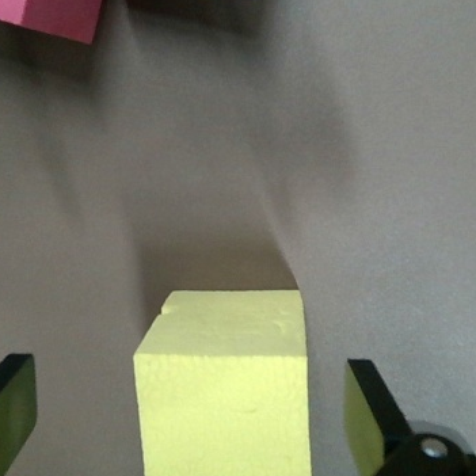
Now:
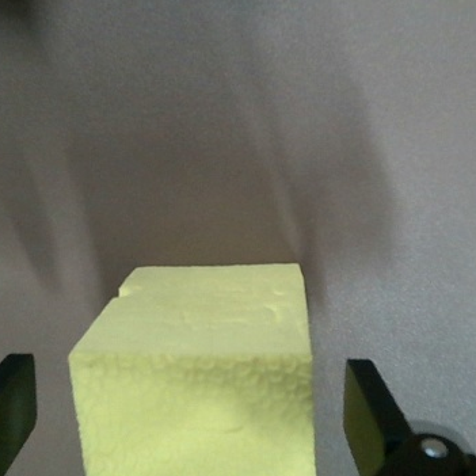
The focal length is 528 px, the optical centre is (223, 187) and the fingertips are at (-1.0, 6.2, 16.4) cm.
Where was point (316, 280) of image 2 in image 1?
[312, 303]
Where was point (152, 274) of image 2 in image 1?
[186, 297]
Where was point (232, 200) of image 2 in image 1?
[247, 240]
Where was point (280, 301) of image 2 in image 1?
[284, 319]
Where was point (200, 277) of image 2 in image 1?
[223, 299]
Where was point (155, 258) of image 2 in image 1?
[186, 284]
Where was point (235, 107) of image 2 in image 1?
[252, 169]
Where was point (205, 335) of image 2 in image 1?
[230, 342]
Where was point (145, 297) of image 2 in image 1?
[183, 314]
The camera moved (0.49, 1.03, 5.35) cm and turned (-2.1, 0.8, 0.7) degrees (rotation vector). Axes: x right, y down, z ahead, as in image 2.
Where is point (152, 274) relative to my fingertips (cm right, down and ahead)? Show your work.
In image 1: (186, 297)
Lens distortion: small
With the camera's turn undone = (186, 297) rotated by (2.1, -0.8, -0.7) degrees = (180, 278)
Shift in x = 180 - 152 = 28 px
Pixels from centre = 180 - 223 = -43 px
Depth = (focal length * move right - pixels from centre * move ahead) / shift = (528 * 0.49 - (-43) * 5.35) / 28 = (258.72 - (-230.05)) / 28 = 488.77 / 28 = 17.5 cm
Right of the camera = (x - centre x) * depth / focal length = (152 - 223) * 17.5 / 528 = -2.4 cm
Down from the camera = (y - centre y) * depth / focal length = (274 - 187) * 17.5 / 528 = 2.9 cm
Offset = (right, down, depth) - fingertips = (-2.4, 2.9, 17.5) - (-1.0, 6.2, 16.4) = (-1.4, -3.3, 1.1) cm
Would closing now pinch that exact spot? no
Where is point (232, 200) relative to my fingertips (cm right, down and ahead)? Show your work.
In image 1: (247, 240)
Lens distortion: small
With the camera's turn undone = (247, 240) rotated by (2.1, -0.8, -0.7) degrees = (240, 220)
Shift in y = 220 - 200 = 20 px
Pixels from centre = 220 - 187 = 33 px
Depth = (focal length * move down - pixels from centre * move ahead) / shift = (528 * 1.03 - 33 * 5.35) / 20 = (543.84 - 176.55) / 20 = 367.29 / 20 = 18.4 cm
Right of the camera = (x - centre x) * depth / focal length = (232 - 223) * 18.4 / 528 = 0.3 cm
Down from the camera = (y - centre y) * depth / focal length = (200 - 187) * 18.4 / 528 = 0.5 cm
Offset = (right, down, depth) - fingertips = (0.3, 0.5, 18.4) - (-1.0, 6.2, 16.4) = (1.3, -5.7, 2.0) cm
Would closing now pinch that exact spot? no
